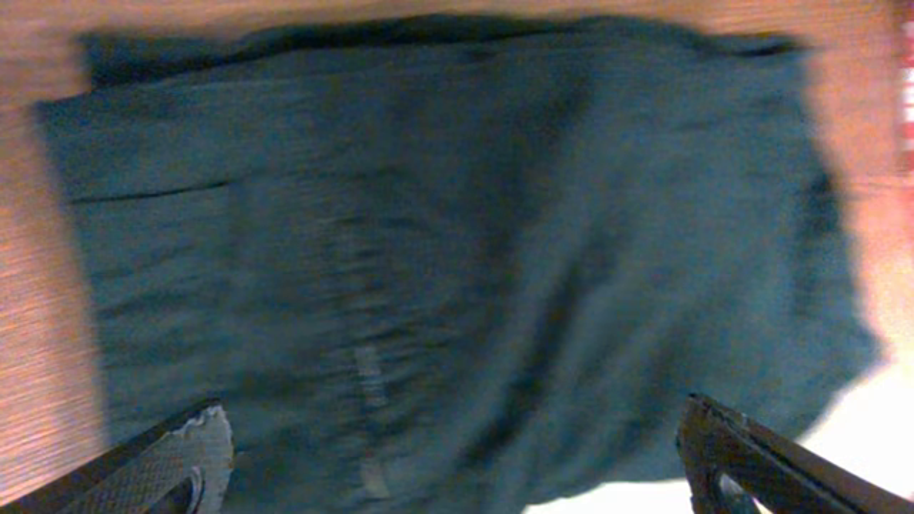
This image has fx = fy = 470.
- How far is it, along the gripper's heading, from the fingertips to the dark garment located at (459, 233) in centimeters?
= 17.1
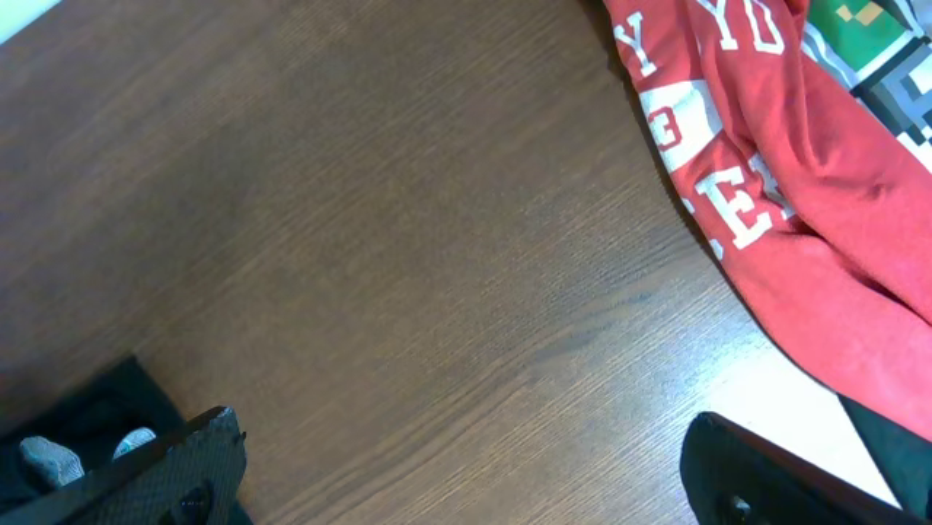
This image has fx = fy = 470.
- How far is it, along the gripper's heading, from the fingertips to the red garment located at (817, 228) in centimeters?
= 20.4
